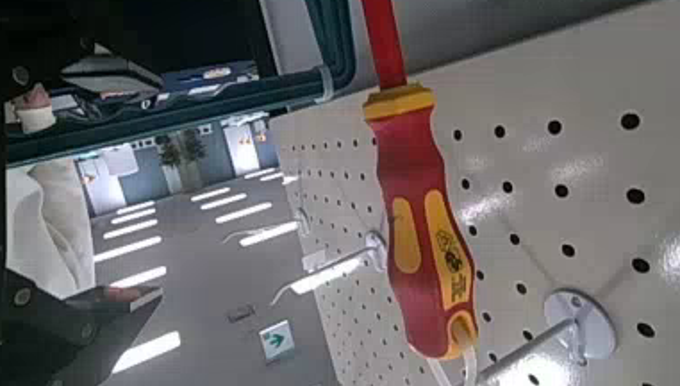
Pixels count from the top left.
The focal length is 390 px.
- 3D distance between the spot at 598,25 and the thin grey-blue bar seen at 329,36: 10.5 cm.
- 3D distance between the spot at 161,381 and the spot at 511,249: 311.7 cm.
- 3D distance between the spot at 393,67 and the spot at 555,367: 18.2 cm.
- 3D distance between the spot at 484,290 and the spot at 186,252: 413.4 cm.
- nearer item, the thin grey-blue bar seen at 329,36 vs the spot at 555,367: The thin grey-blue bar seen at 329,36.
